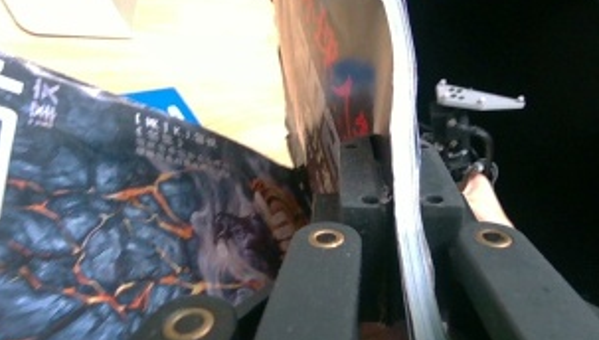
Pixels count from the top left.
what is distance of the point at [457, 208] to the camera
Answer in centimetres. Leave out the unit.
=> 7.7
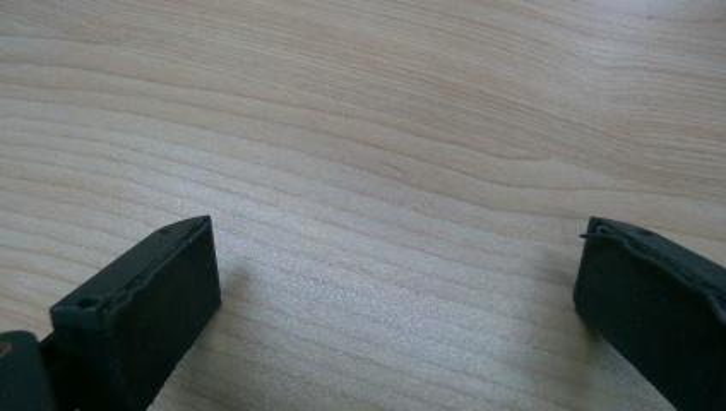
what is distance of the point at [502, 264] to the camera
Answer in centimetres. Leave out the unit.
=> 10.0
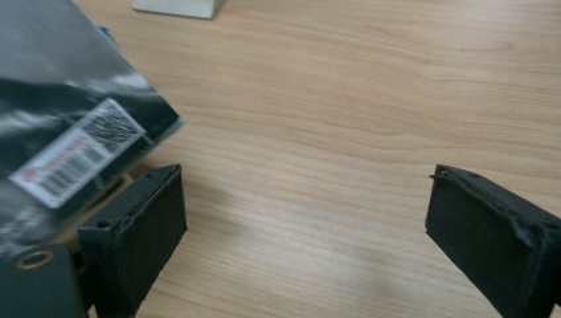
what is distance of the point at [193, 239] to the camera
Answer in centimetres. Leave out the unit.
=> 14.7
